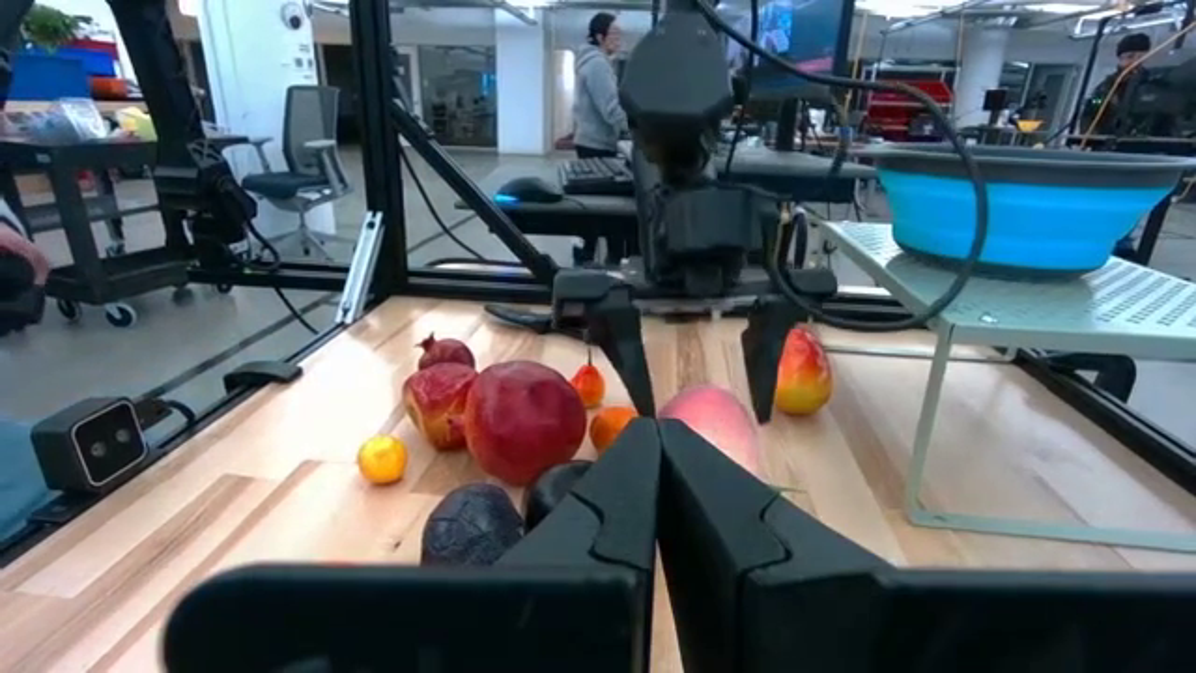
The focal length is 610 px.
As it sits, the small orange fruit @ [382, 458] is 1.1 inches tall.
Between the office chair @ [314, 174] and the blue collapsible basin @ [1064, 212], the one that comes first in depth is the blue collapsible basin.
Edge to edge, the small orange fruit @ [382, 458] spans 1.2 inches.
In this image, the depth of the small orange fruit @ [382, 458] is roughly 15.5 inches.
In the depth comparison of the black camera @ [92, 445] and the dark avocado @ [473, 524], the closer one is the dark avocado.
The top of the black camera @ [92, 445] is 2.1 inches above the table.
